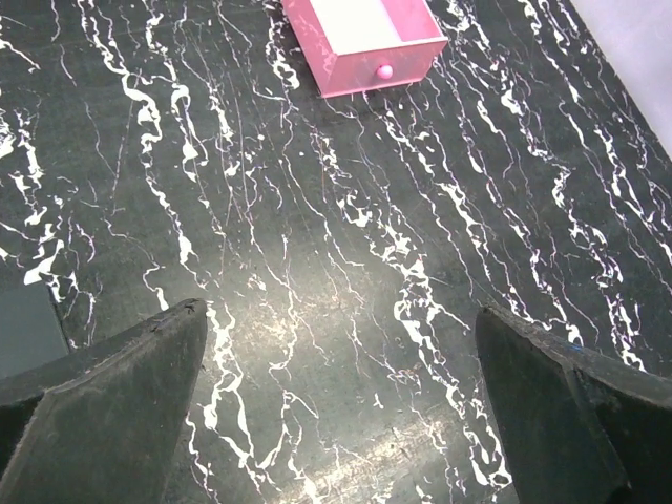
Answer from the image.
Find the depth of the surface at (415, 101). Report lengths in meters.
0.592 meters
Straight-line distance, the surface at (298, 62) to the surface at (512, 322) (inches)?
20.5 inches
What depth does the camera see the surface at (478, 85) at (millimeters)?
632 millimeters
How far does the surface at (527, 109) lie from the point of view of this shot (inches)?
25.2 inches
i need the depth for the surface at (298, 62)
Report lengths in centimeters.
56.5 centimeters
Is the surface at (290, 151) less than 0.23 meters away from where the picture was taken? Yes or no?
no
